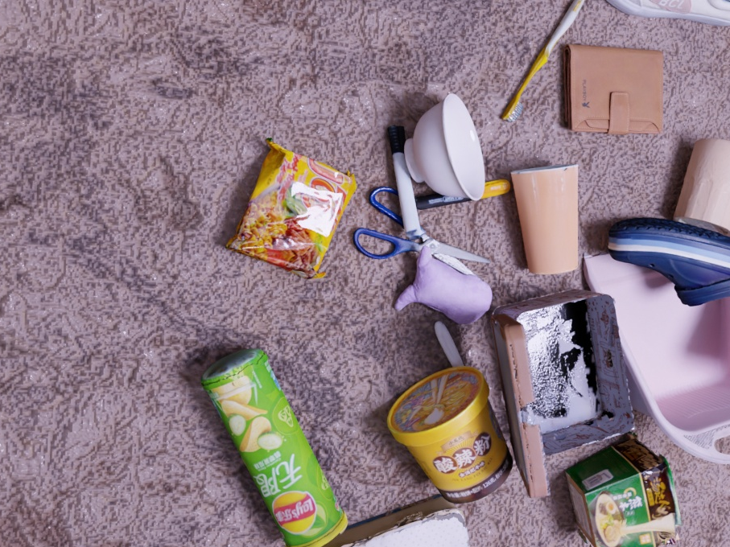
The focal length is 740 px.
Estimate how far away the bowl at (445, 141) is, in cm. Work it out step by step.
Opposite edges: (449, 93), (449, 196)
True size ≈ 11.4 cm
Size in pixels = 196 - 93 = 103 px
Distance from the camera = focal length * true size / size in pixels = 740 * 11.4 / 103 = 81.9 cm
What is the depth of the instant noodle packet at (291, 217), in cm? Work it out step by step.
Opposite edges: (314, 159), (273, 264)
True size ≈ 12.0 cm
Size in pixels = sqrt((314 - 273)^2 + (264 - 159)^2) = 113 px
Distance from the camera = focal length * true size / size in pixels = 740 * 12.0 / 113 = 78.6 cm
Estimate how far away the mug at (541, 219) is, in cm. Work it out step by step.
Opposite edges: (544, 167), (554, 274)
True size ≈ 12.6 cm
Size in pixels = sqrt((554 - 544)^2 + (274 - 167)^2) = 107 px
Distance from the camera = focal length * true size / size in pixels = 740 * 12.6 / 107 = 87.1 cm
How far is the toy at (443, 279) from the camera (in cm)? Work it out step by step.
Opposite edges: (415, 273), (489, 308)
True size ≈ 9.5 cm
Size in pixels = sqrt((489 - 415)^2 + (308 - 273)^2) = 82 px
Distance from the camera = focal length * true size / size in pixels = 740 * 9.5 / 82 = 85.7 cm
